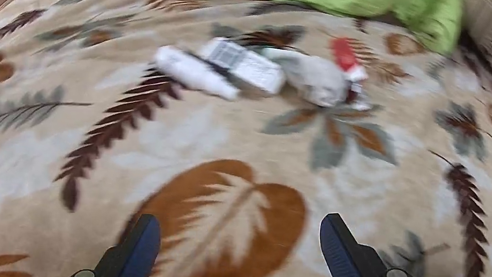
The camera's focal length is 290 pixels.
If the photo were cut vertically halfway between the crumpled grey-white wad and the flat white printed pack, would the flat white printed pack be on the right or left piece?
left

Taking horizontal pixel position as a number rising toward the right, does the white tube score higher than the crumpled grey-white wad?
no

